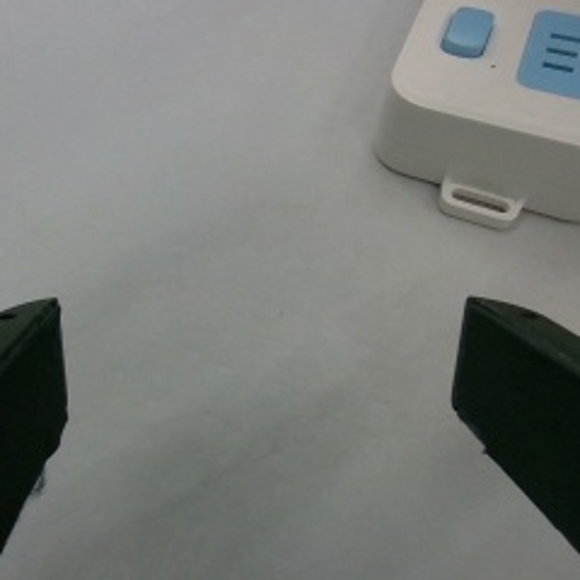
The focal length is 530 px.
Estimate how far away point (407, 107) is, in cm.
14.3
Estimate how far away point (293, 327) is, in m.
0.142
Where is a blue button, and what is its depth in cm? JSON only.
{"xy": [467, 37], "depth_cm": 14.8}
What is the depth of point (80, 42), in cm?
21.1
